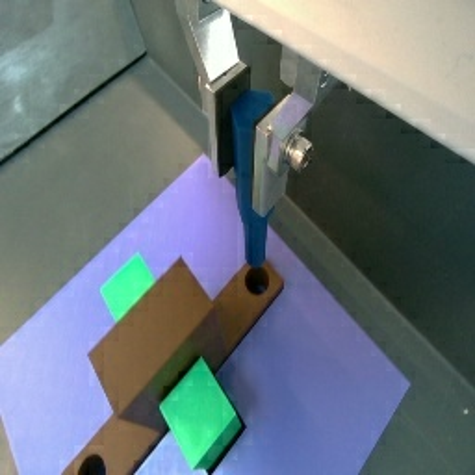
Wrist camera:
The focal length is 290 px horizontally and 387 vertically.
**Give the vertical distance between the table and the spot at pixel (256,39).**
4.3 inches

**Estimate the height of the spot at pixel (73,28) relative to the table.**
1.9 inches

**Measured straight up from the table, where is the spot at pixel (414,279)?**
1.3 inches

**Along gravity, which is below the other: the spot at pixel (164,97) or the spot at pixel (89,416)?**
the spot at pixel (164,97)

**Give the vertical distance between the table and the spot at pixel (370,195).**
2.4 inches

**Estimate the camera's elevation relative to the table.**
10.8 inches

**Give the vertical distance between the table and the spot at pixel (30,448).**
2.1 inches

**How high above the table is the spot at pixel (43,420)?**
2.1 inches

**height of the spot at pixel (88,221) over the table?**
0.0 inches

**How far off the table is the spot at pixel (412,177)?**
3.7 inches

